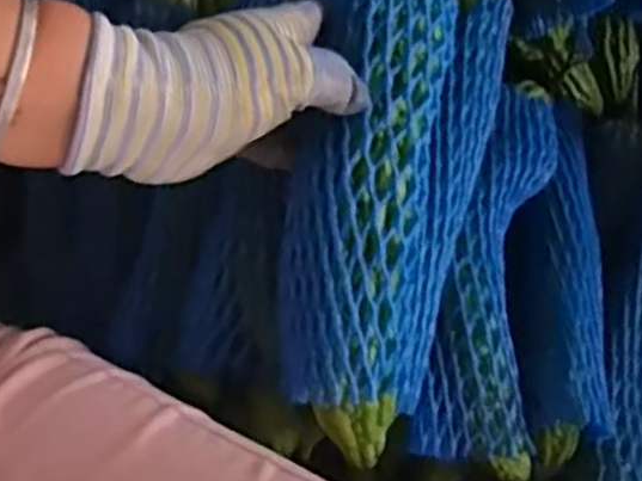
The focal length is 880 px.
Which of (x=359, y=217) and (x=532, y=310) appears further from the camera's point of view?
(x=532, y=310)

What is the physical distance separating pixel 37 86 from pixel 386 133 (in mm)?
163

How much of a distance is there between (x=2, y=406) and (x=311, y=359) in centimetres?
13.6

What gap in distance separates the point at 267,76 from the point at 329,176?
3.04 inches

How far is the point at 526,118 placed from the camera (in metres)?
0.537

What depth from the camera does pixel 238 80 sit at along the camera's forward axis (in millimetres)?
345

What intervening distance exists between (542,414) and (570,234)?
4.39 inches

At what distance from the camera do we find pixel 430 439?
47.9 cm

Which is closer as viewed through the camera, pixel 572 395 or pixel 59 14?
pixel 59 14

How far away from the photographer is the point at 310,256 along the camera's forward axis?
40.9cm

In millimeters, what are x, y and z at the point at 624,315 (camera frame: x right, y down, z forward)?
(185, 46, 539)

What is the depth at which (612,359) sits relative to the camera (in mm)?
536

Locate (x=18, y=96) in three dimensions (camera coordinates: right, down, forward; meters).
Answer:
(-0.108, -0.051, 0.315)

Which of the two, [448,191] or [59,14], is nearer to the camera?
[59,14]

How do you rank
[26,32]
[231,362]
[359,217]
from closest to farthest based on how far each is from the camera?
1. [26,32]
2. [359,217]
3. [231,362]

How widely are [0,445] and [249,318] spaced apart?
0.149 meters

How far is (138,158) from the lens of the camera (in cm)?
35.0

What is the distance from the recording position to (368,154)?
40.5cm

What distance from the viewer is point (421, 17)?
0.430 metres

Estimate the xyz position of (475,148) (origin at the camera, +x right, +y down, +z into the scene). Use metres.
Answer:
(0.086, -0.051, 0.497)

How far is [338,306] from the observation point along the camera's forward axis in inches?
15.93

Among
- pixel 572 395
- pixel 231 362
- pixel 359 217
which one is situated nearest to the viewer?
pixel 359 217

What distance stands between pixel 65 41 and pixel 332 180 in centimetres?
13.9
